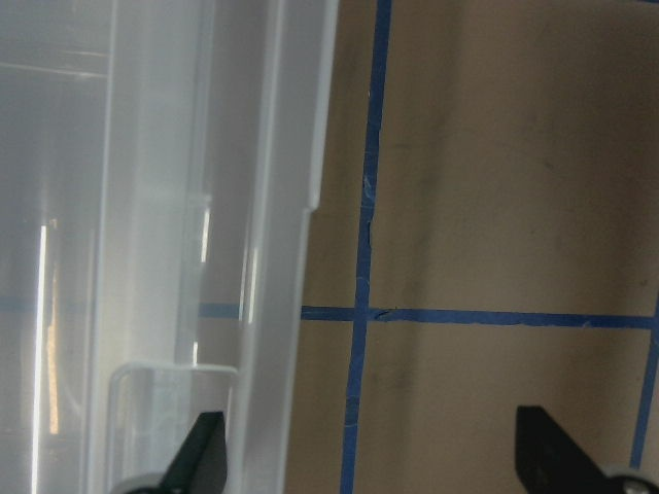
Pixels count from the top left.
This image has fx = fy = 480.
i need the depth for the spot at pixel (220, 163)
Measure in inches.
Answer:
12.4
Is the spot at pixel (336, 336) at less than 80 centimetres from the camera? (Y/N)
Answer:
Y
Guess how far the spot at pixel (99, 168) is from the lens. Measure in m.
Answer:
0.295
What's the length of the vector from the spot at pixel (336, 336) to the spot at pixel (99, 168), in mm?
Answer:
191
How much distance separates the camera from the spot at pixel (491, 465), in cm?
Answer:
37.4
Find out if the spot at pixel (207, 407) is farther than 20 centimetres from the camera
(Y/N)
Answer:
Y
